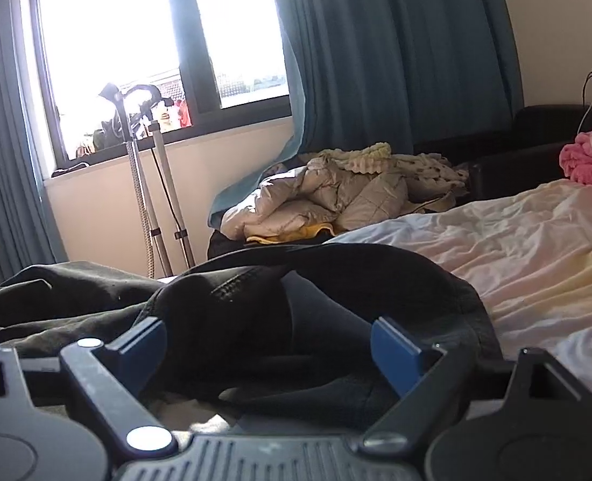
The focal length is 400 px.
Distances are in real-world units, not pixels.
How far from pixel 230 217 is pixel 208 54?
934 millimetres

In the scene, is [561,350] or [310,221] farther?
[310,221]

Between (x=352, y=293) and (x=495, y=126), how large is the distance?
174.8 cm

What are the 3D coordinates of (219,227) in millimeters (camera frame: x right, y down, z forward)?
(-285, -49, 1480)

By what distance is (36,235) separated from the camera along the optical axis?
5.398 ft

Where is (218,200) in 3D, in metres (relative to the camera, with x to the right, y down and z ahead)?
(-0.303, -0.155, 1.556)

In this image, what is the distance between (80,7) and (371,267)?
2097 mm

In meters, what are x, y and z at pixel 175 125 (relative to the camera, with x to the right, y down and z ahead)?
(-0.571, -0.553, 1.810)

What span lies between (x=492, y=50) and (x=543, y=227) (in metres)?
1.559

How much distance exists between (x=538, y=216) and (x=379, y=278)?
369 mm

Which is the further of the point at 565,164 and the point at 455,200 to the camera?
the point at 455,200

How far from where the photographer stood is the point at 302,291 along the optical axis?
40.1 cm

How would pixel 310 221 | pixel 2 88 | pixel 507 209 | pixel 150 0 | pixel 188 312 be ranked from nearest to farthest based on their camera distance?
pixel 188 312 → pixel 507 209 → pixel 310 221 → pixel 2 88 → pixel 150 0

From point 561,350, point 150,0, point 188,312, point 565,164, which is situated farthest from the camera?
point 150,0

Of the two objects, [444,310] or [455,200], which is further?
[455,200]

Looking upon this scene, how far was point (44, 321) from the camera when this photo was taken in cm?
41.5

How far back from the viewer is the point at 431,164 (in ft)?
4.757

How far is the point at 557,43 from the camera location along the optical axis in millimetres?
1329

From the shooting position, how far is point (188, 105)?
178.6 centimetres

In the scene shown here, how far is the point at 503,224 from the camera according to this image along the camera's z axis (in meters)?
0.612

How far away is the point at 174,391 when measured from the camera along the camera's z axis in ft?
1.169

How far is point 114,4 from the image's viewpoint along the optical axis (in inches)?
64.76

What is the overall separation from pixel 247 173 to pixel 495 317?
1480 millimetres
